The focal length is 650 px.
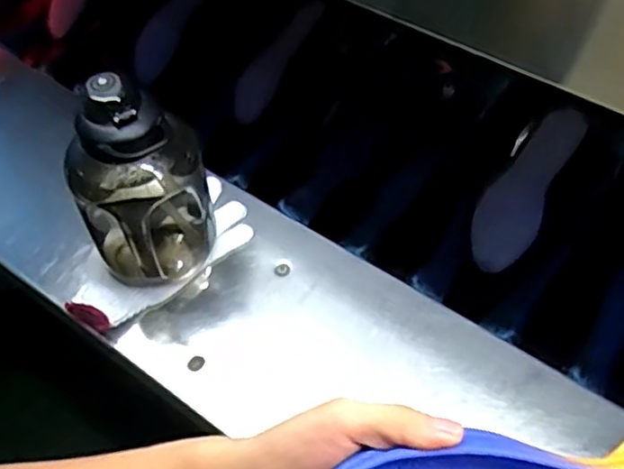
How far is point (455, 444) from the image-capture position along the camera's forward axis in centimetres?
27.8

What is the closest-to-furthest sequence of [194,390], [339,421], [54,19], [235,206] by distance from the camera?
1. [339,421]
2. [194,390]
3. [235,206]
4. [54,19]

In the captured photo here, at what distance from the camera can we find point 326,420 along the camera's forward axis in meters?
0.280

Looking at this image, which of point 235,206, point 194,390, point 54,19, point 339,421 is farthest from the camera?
point 54,19

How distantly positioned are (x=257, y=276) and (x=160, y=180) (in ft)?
0.534

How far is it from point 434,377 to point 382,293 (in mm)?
103

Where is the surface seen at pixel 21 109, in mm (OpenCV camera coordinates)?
(-374, -160, 840)

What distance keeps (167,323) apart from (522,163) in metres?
0.438

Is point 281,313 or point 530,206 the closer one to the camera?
point 281,313

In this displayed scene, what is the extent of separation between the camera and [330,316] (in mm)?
666

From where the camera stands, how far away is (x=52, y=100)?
0.864 metres

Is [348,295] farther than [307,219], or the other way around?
[307,219]

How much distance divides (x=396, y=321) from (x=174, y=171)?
0.864ft

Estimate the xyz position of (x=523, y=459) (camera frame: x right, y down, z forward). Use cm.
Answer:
(9.2, 9.7, 28.3)

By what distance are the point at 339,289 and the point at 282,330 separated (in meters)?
0.073

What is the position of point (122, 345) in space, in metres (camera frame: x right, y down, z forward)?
(-0.193, 0.113, 0.662)

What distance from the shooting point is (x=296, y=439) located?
0.278m

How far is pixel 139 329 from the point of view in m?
0.686

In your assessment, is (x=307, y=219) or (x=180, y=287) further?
(x=307, y=219)

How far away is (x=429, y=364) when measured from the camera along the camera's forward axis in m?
0.630

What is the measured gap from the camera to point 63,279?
685 mm

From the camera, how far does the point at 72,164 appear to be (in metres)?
0.586
